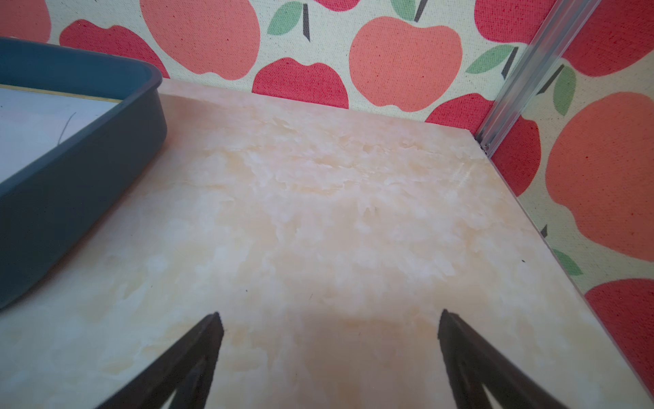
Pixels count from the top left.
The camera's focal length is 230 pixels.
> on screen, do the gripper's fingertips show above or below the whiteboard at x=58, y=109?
The gripper's fingertips appear below the whiteboard at x=58, y=109 in the 2D image.
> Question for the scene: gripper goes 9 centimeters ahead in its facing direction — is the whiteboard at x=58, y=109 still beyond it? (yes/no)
yes
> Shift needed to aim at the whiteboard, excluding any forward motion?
Roughly 28.1 centimeters to the left and 6.0 centimeters up.
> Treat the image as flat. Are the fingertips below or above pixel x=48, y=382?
The fingertips appear above pixel x=48, y=382 in the image.
